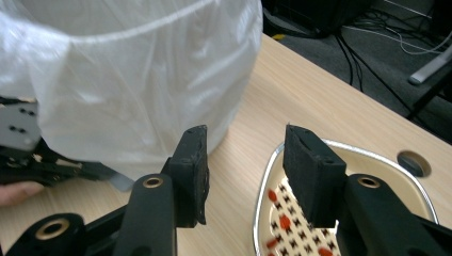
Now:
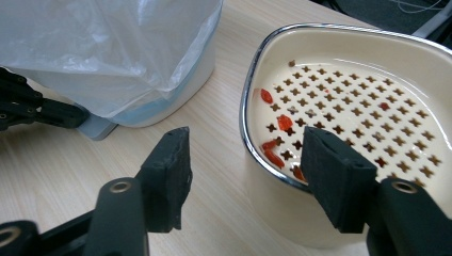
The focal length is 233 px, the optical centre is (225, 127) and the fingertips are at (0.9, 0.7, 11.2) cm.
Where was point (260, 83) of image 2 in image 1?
[268, 183]
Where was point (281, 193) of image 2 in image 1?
out of view
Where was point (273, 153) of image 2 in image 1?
[275, 250]
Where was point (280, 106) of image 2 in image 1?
[283, 205]
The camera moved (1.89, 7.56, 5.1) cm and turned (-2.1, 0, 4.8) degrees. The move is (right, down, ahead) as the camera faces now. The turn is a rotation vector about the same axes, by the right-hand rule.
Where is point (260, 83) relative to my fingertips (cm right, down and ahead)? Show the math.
Same point in image 1: (268, 183)
Lens distortion: small
With the camera's turn undone = (268, 183) rotated by (2.1, 0, -4.8) degrees = (272, 170)
Parallax in y = 170 - 83 = 87 px
Pixels from centre = 170 - 127 = 43 px
Depth = (focal length * move down - pixels from centre * move ahead) / parallax = (233 * 7.56 - 43 * 5.1) / 87 = (1761.48 - 219.3) / 87 = 1542.18 / 87 = 17.7 cm
Right of the camera = (x - centre x) * depth / focal length = (260 - 225) * 17.7 / 233 = 2.7 cm
Down from the camera = (y - centre y) * depth / focal length = (83 - 127) * 17.7 / 233 = -3.3 cm
Offset = (right, down, depth) - fingertips = (2.7, -3.3, 17.7) - (0.9, 0.7, 11.2) = (1.8, -4.0, 6.5) cm
Would closing now pinch that exact spot? no
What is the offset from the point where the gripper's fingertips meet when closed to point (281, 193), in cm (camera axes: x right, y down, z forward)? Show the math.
Same point in image 1: out of view, so can't triangulate
Estimated depth: about 12.0 cm
Right of the camera = (x - centre x) * depth / focal length = (281 - 225) * 12.0 / 233 = 2.9 cm
Down from the camera = (y - centre y) * depth / focal length = (193 - 127) * 12.0 / 233 = 3.4 cm
Offset = (right, down, depth) - fingertips = (2.9, 3.4, 12.0) - (0.9, 0.7, 11.2) = (2.0, 2.7, 0.8) cm
Would closing now pinch that exact spot? no
